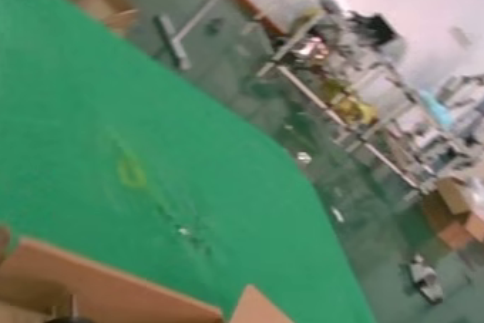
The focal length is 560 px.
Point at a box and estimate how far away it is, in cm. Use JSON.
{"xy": [451, 216], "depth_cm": 531.0}
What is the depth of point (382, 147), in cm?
556.7
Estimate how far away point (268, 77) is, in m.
4.531
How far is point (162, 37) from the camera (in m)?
3.408
